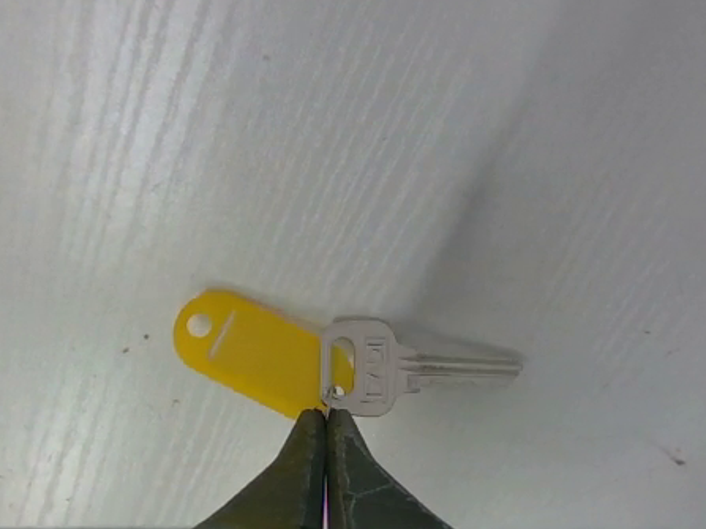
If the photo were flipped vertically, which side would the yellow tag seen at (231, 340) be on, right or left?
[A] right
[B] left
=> [B]
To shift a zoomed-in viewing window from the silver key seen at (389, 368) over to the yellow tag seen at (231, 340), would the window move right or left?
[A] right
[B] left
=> [B]
